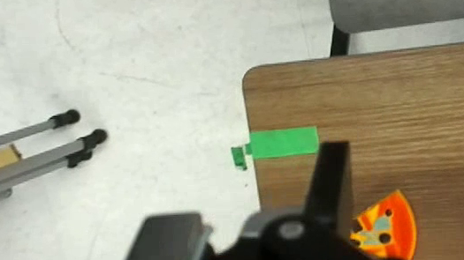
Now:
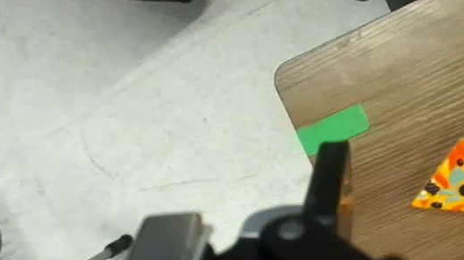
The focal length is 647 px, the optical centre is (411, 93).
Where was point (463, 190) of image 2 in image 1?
[383, 238]
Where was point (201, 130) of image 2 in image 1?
[174, 36]
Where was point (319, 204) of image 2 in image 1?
on the gripper
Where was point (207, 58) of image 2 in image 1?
out of view
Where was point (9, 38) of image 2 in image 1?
out of view
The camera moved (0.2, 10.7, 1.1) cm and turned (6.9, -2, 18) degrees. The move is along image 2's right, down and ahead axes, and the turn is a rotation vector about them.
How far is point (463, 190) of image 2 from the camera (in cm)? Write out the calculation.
Match in image 1: (383, 238)
Lens distortion: small
Corrected for the turn = (383, 238) rotated by (-6.9, 2, -18) degrees = (465, 319)
Parallax in y = 319 - 190 = 129 px
Pixels from centre = 319 - 93 = 226 px
Depth = (focal length × move down - pixels from centre × move ahead) / parallax = (647 × 10.7 - 226 × 1.1) / 129 = (6922.9 - 248.6) / 129 = 6674.3 / 129 = 51.7 cm
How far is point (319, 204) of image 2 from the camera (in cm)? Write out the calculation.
Match in image 1: it moves with the camera, so can't triangulate
Depth by eye ≈ 12.5 cm
